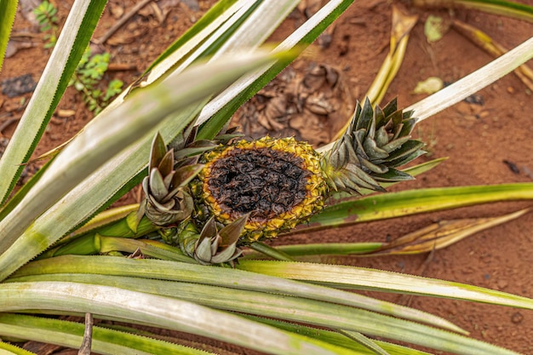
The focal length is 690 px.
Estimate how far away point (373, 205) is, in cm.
81.6
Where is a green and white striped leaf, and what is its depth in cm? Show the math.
Pixel: (220, 279)
Opposite edges: (15, 272), (461, 330)
Size in the image = √((461 - 15)² + (330 - 272)²) = 450 px
True size ≈ 40.2 cm
Depth = focal length · true size / size in the image = 690 · 40.2 / 450 = 61.6 cm
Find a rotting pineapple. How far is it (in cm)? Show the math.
Pixel: (293, 178)
Opposite edges: (165, 239), (415, 119)
Size in the image = √((415 - 165)² + (239 - 119)²) = 277 px
True size ≈ 25.9 cm
Depth = focal length · true size / size in the image = 690 · 25.9 / 277 = 64.5 cm
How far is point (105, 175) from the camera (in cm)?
59.9
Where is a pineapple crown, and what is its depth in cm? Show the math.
Pixel: (372, 149)
Opposite edges: (330, 186), (412, 112)
Size in the image = √((412 - 330)² + (186 - 112)²) = 110 px
True size ≈ 10.5 cm
Depth = focal length · true size / size in the image = 690 · 10.5 / 110 = 65.9 cm
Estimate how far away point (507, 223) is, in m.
0.956
